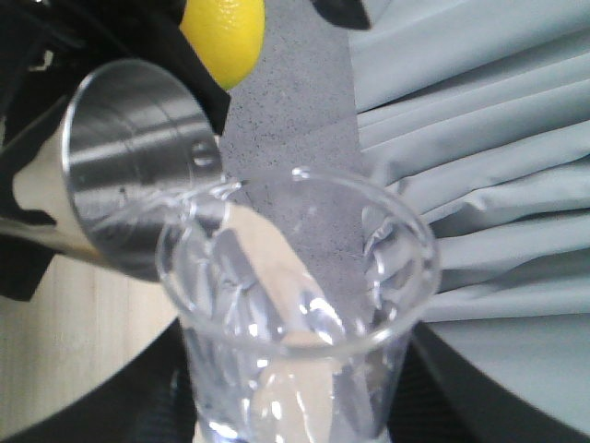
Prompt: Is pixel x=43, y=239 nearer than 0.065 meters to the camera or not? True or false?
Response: False.

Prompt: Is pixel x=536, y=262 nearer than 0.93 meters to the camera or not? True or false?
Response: True.

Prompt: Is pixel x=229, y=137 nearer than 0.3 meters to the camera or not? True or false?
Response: False.

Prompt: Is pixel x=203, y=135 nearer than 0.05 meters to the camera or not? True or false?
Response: False.

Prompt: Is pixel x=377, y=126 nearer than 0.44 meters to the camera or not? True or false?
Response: False.

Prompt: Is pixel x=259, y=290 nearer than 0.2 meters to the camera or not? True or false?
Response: True.

